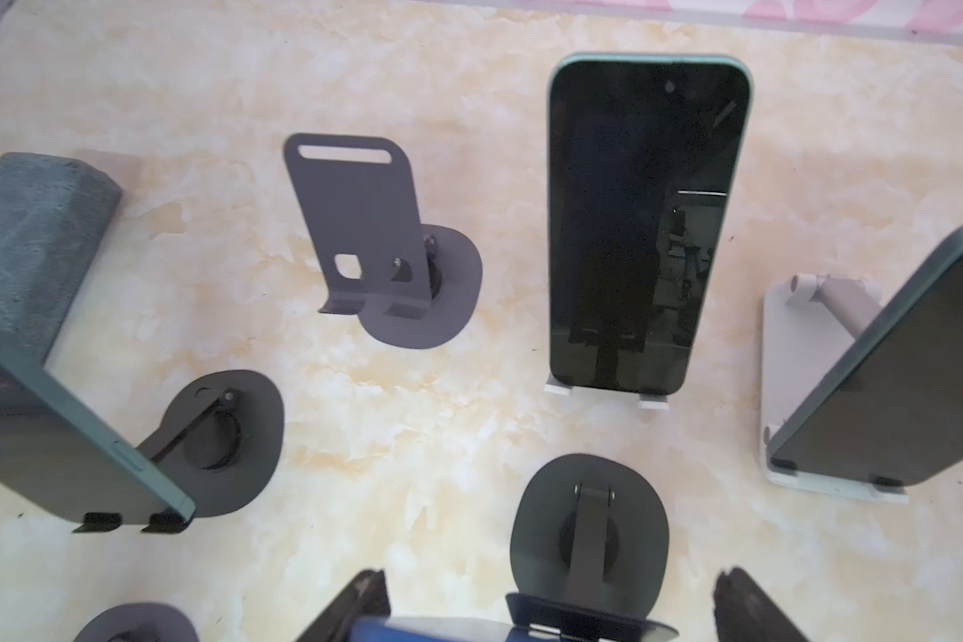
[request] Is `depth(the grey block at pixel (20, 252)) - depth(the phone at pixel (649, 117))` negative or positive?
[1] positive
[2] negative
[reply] 1
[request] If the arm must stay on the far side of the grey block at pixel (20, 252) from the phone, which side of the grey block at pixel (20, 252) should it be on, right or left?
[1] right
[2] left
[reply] 2
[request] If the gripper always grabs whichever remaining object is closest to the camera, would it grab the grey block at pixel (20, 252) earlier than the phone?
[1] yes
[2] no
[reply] 2
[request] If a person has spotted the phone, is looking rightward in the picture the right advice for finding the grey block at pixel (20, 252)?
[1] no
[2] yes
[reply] 1
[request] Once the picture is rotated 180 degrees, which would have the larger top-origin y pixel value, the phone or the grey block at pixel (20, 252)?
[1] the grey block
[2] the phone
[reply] 2
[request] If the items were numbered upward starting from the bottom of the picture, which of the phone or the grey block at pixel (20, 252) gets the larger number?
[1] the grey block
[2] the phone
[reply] 2
